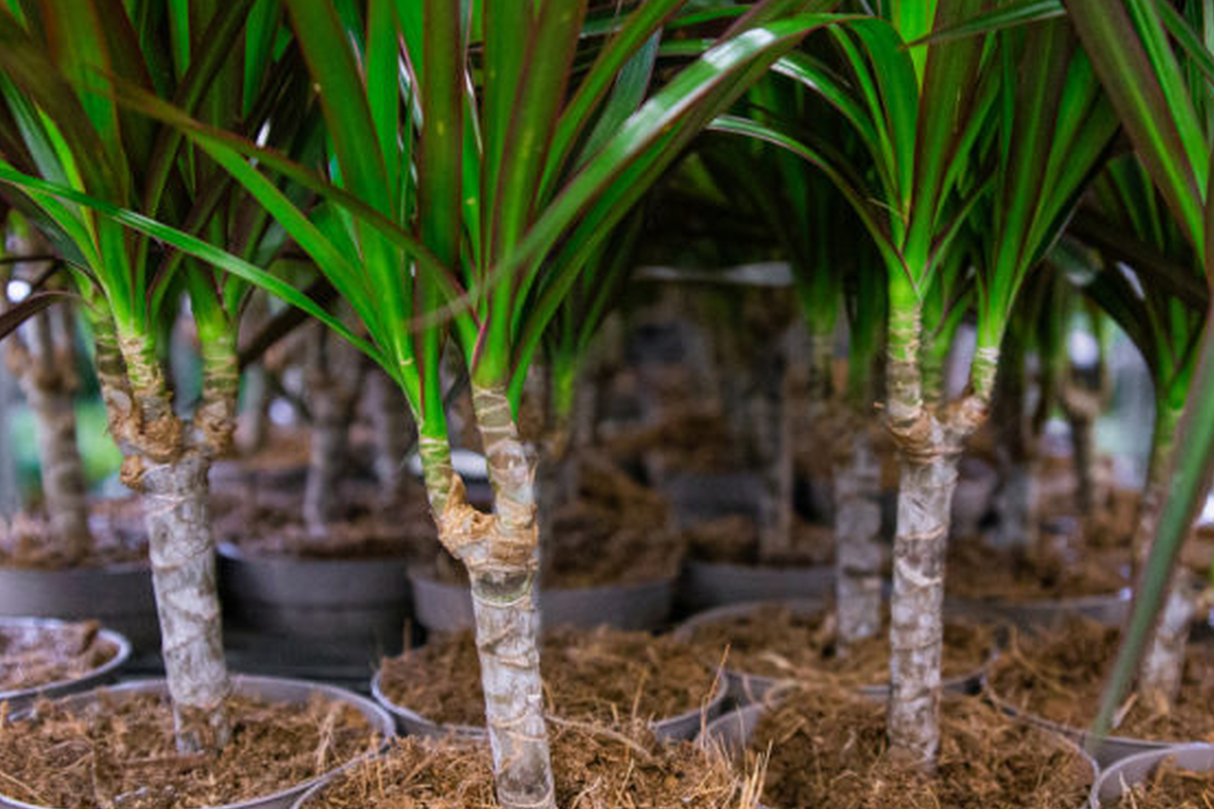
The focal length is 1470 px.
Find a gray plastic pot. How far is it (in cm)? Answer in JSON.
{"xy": [434, 728], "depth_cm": 69.8}
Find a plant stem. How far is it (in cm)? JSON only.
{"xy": [505, 614], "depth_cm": 56.2}
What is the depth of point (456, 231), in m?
0.53
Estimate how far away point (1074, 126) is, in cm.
59.1
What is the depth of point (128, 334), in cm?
61.0
